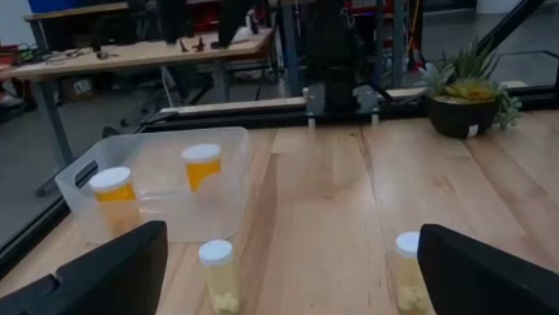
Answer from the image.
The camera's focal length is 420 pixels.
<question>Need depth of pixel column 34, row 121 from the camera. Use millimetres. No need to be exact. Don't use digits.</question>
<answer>Four thousand four hundred thirty-one millimetres.</answer>
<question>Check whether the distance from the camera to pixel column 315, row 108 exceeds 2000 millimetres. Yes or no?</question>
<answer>No.</answer>
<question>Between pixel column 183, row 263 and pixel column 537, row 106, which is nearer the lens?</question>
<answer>Pixel column 183, row 263.</answer>
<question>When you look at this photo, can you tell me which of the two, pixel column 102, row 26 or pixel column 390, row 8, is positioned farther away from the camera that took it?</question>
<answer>Pixel column 102, row 26.</answer>
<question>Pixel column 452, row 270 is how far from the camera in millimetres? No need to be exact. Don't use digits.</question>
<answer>Ninety-two millimetres.</answer>
